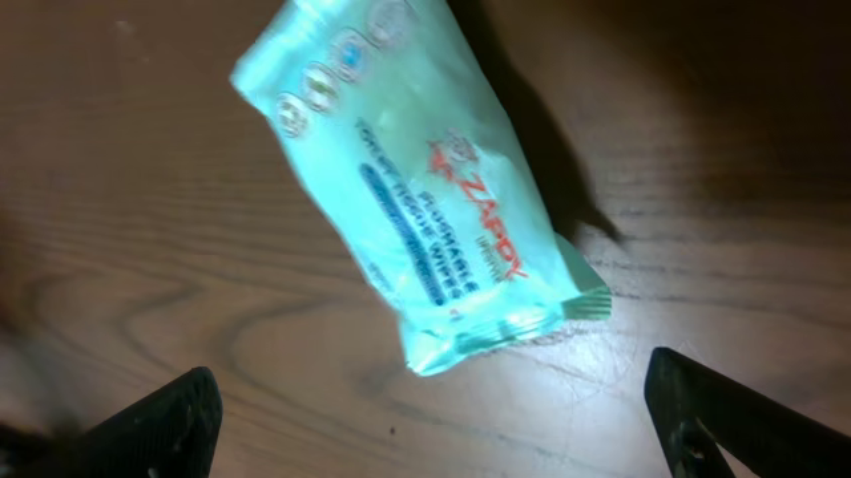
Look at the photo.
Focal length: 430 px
end effector tip to the wipes pack at (359, 75) distance ... 8.0 cm
